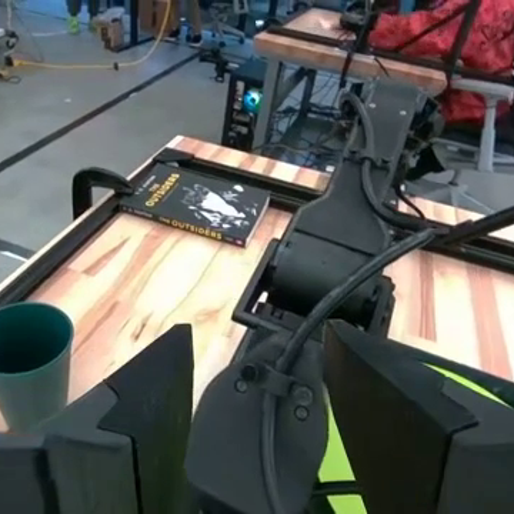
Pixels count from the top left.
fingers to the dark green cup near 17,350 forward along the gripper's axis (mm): 269
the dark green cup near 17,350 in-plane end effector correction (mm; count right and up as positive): -190, -163
